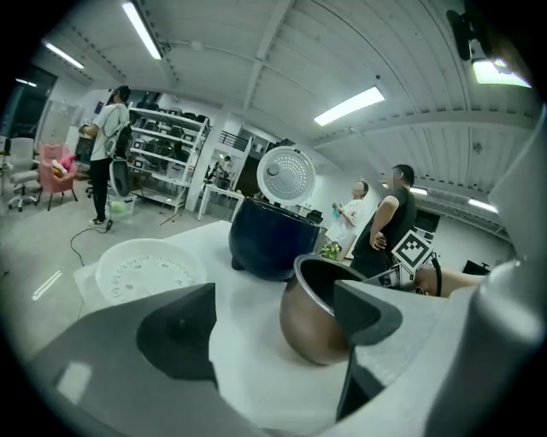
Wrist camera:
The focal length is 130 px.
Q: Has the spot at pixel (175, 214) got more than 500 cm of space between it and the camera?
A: no
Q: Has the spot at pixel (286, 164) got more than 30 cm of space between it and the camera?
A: yes
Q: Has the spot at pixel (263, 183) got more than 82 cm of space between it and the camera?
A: no
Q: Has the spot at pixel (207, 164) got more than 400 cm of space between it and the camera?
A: no
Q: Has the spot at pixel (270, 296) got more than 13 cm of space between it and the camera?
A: yes
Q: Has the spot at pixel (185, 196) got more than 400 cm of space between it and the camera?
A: no
